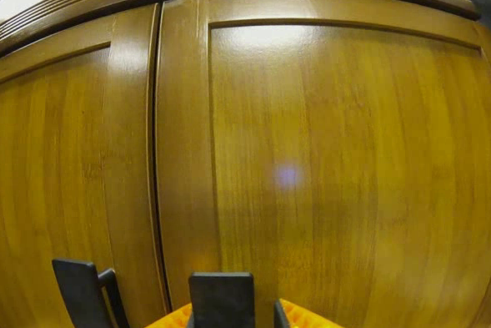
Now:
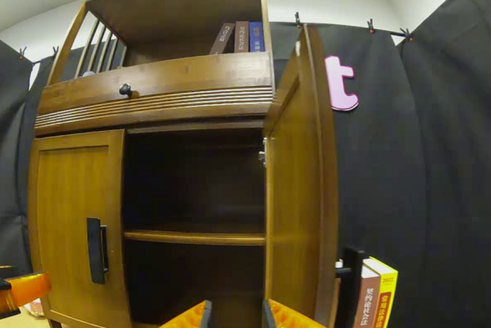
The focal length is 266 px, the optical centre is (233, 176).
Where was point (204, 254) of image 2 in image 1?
hidden
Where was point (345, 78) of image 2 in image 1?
hidden
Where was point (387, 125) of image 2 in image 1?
hidden
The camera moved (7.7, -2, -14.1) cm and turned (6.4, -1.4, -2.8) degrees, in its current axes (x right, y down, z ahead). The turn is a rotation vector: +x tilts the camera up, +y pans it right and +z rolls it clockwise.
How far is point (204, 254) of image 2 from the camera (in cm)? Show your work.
In image 1: hidden, so can't triangulate
Estimated depth ≈ 51.6 cm
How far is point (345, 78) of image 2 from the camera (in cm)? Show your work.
In image 1: hidden, so can't triangulate
Estimated depth ≈ 57.1 cm
